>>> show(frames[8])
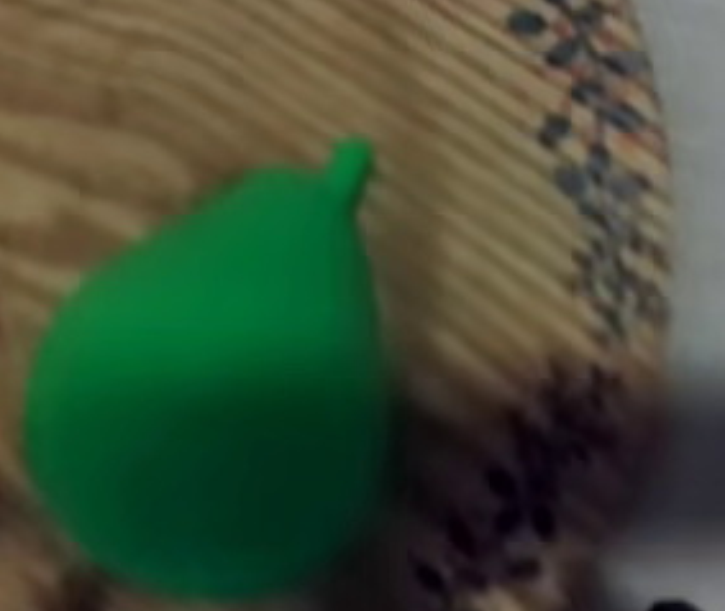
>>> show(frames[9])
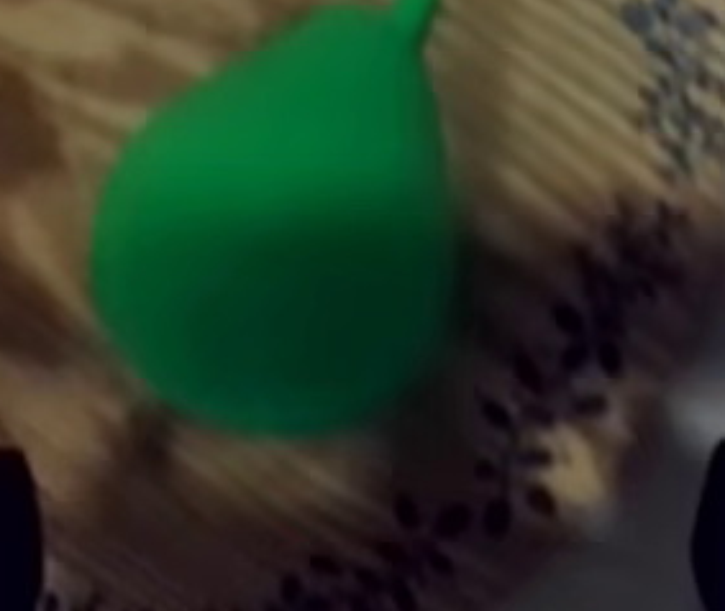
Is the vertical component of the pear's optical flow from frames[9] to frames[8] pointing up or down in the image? Down
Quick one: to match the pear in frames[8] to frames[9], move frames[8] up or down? Up
